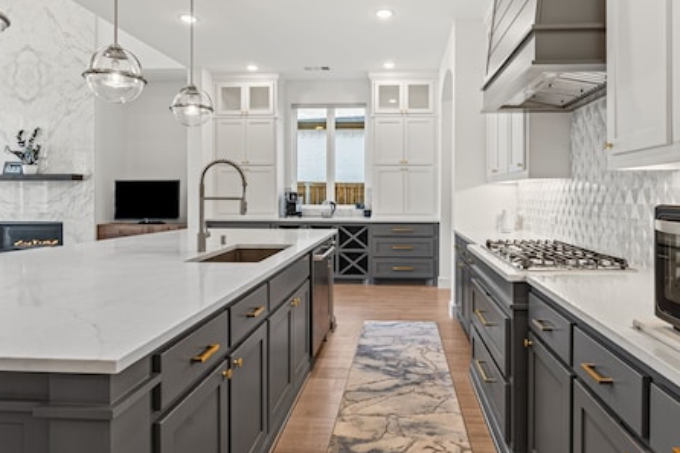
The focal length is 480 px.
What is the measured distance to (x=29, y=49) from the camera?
277 inches

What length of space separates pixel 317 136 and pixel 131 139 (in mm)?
2937

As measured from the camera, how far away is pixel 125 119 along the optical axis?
763 cm

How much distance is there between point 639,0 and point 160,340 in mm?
1693

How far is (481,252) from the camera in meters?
2.75

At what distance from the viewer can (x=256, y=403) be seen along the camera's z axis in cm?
204

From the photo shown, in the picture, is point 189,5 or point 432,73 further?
point 432,73

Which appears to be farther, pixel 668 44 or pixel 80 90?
pixel 80 90

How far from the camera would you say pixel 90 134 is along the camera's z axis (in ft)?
22.9

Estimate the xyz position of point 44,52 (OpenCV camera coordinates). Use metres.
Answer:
(-4.21, -2.51, 7.04)

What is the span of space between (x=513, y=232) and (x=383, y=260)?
252cm

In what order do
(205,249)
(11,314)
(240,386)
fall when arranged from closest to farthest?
(11,314) < (240,386) < (205,249)

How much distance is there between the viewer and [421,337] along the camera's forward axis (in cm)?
410

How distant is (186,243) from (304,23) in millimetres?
2651

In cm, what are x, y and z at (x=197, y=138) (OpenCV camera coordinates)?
(-192, -122, 660)

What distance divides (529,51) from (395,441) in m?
1.92

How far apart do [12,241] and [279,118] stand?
4162 mm

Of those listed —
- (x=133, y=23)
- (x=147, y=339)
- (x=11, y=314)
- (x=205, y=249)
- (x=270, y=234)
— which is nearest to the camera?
(x=147, y=339)

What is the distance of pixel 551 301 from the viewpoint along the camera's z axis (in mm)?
1692

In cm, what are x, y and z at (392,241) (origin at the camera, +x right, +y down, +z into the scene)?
(72, 20, 640)

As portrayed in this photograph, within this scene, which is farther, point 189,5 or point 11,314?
point 189,5

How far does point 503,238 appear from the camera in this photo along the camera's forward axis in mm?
3600

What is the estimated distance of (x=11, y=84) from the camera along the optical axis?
707 centimetres
